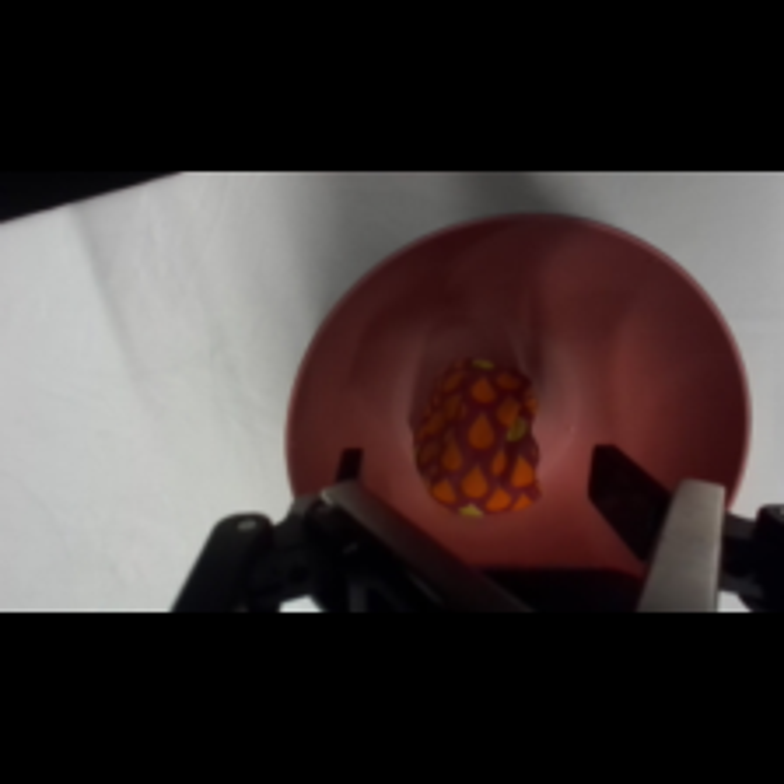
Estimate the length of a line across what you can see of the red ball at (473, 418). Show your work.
Actual size ≈ 6.5 cm
Endpoints: (469, 358), (480, 515)
Apparent size = √((480 - 469)² + (515 - 358)²) = 157 px
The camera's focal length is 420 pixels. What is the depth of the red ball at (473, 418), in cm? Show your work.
Distance from the camera = focal length · actual size / apparent size = 420 · 6.5 / 157 = 17.4 cm
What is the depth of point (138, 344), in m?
0.216
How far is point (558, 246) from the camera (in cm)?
15.5
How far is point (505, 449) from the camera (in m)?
0.166
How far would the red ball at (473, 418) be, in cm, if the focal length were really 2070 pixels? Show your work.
Distance from the camera = focal length · actual size / apparent size = 2070 · 6.5 / 157 = 85.7 cm
